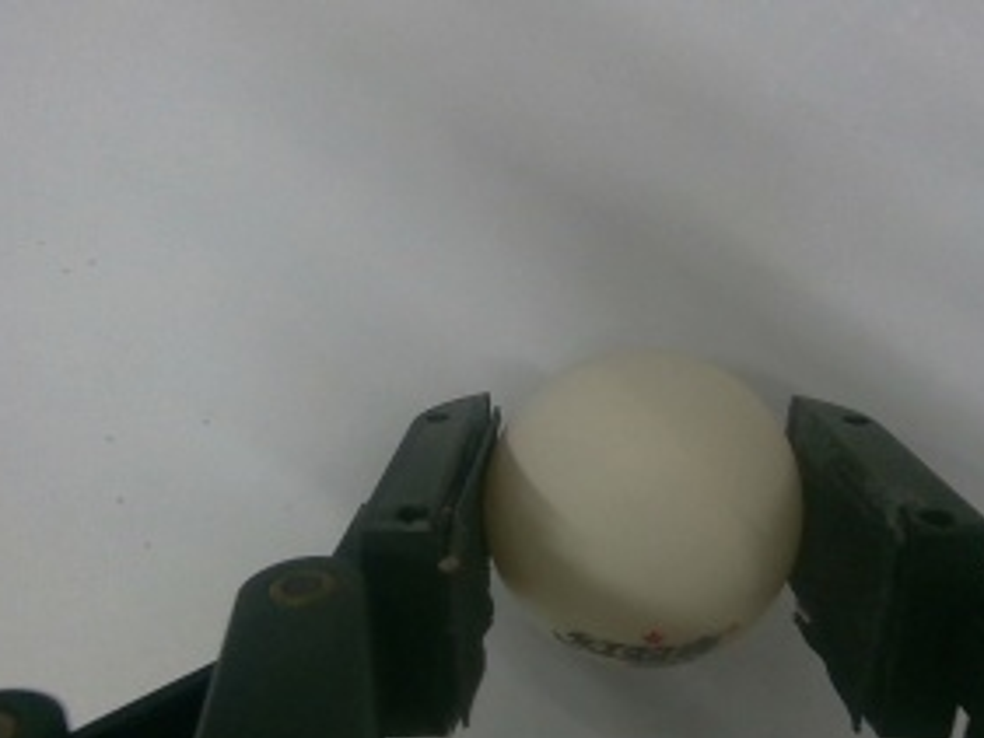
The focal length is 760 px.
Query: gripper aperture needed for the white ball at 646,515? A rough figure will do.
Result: 3 centimeters
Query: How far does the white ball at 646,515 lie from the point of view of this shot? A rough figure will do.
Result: 7 centimeters
